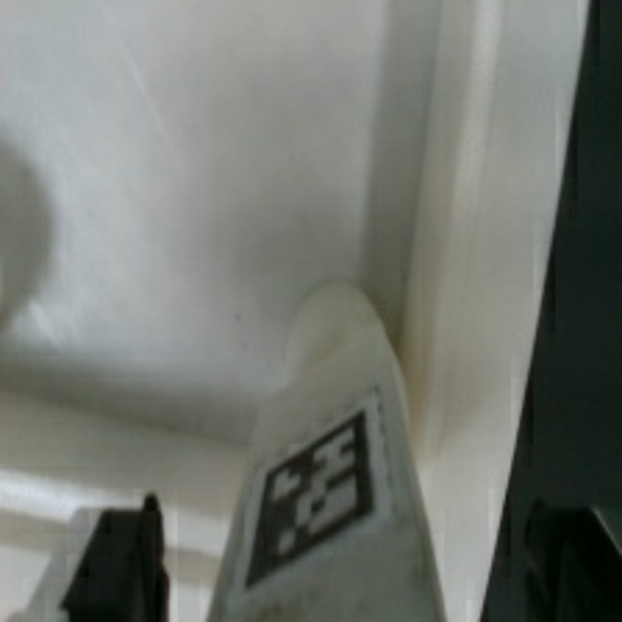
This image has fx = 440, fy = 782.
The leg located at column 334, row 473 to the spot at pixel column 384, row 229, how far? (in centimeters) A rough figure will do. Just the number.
7
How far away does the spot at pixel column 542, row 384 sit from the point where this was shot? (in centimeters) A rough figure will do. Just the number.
15
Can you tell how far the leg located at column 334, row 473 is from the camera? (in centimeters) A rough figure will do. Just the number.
7
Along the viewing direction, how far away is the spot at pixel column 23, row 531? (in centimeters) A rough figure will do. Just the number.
12
